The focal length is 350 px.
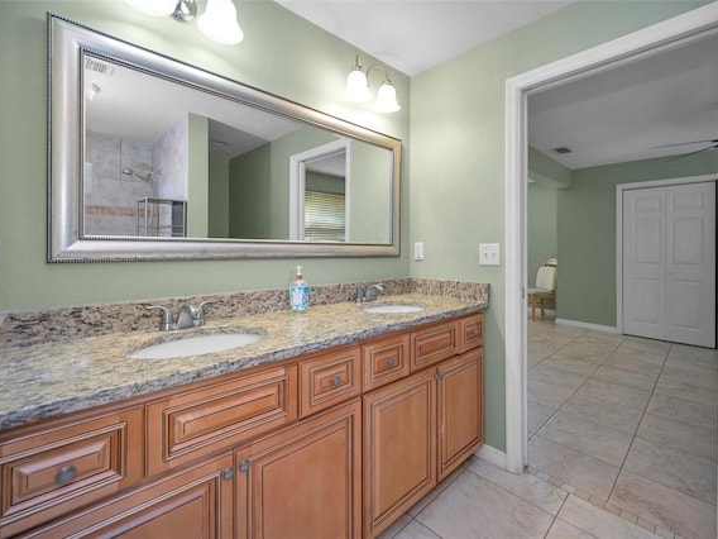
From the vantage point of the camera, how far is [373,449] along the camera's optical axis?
129cm

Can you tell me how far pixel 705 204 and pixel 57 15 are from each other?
19.1 ft

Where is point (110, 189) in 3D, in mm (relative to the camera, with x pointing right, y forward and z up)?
(-848, 1230, 275)

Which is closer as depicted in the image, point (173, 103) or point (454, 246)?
point (173, 103)

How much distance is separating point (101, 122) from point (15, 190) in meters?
0.33

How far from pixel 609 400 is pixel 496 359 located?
1.53 m

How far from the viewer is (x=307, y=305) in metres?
1.67

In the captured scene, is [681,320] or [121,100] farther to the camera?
[681,320]

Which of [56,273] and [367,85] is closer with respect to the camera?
[56,273]

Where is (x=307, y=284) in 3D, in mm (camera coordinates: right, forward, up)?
(-256, 1775, -75)

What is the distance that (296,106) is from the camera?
67.2 inches

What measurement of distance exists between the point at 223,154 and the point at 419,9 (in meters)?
1.18

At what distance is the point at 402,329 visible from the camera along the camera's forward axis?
1377mm

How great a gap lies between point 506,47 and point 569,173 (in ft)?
13.2

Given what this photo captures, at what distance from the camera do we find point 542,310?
5.76m

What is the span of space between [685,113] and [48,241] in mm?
4590

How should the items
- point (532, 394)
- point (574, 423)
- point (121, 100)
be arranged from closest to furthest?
point (121, 100)
point (574, 423)
point (532, 394)

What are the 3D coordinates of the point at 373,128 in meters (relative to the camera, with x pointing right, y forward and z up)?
(0.09, 2.07, 0.84)

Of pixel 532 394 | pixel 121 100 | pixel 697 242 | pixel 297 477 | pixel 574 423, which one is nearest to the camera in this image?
pixel 297 477

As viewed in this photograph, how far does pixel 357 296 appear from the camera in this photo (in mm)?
1934

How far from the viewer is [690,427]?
2198 mm

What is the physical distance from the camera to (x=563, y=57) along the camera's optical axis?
1.62m

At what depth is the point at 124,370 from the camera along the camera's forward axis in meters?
0.84
